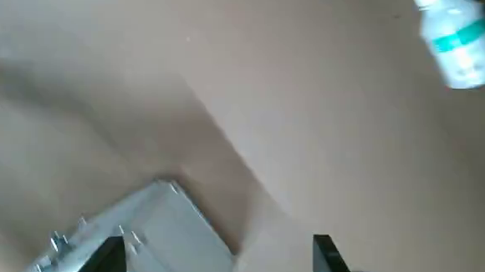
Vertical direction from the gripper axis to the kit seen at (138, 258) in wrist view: Down
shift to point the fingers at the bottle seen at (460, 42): 198 millimeters to the right, then 112 millimeters up
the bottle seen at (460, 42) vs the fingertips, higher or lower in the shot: Higher
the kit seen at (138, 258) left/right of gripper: Left
